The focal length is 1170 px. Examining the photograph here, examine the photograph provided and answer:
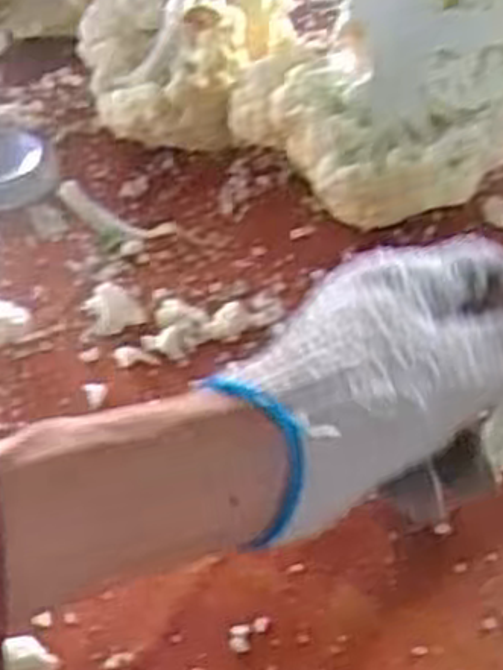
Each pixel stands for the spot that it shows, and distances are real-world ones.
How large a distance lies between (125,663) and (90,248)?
21.0cm

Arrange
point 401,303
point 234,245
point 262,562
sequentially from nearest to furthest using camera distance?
1. point 401,303
2. point 262,562
3. point 234,245

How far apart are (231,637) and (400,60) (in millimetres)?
271

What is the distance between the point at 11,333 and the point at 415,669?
0.21 meters

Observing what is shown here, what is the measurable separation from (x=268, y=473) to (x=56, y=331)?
0.597ft

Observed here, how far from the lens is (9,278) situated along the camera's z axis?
50.9cm

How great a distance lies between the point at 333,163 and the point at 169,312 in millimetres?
98

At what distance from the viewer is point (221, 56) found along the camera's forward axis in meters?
0.55

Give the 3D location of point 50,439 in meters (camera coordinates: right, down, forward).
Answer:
(-0.056, 0.029, 0.325)

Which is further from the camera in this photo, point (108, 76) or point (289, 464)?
point (108, 76)

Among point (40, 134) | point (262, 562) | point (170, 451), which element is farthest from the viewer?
point (40, 134)

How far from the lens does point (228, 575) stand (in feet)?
1.32

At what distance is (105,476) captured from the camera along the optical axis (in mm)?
323

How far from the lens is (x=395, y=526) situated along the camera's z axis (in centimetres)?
41.5

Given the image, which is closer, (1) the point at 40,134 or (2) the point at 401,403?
(2) the point at 401,403

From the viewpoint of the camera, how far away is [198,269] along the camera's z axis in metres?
0.51

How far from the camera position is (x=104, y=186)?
1.838 ft

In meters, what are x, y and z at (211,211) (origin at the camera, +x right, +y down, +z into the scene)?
(-0.018, -0.057, 0.545)

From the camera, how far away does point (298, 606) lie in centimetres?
39.4

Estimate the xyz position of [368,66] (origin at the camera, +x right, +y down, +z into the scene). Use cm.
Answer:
(5.1, -11.8, 52.3)

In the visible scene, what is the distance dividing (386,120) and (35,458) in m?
0.26

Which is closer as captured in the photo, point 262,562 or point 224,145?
point 262,562

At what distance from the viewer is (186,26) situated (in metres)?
0.55
